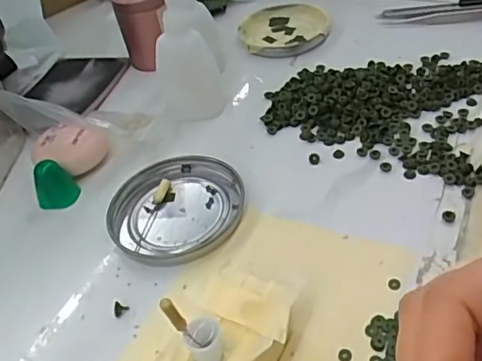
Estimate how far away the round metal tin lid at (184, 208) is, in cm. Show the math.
Endpoints: (107, 210), (243, 210)
Actual size ≈ 8.2 cm
Apparent size = 243 - 107 = 136 px
Focal length ≈ 550 px
Distance = focal length × actual size / apparent size = 550 × 8.2 / 136 = 33.2 cm
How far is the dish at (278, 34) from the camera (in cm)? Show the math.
Endpoints: (238, 36), (330, 25)
Actual size ≈ 8.2 cm
Apparent size = √((330 - 238)² + (36 - 25)²) = 93 px
Distance = focal length × actual size / apparent size = 550 × 8.2 / 93 = 48.5 cm
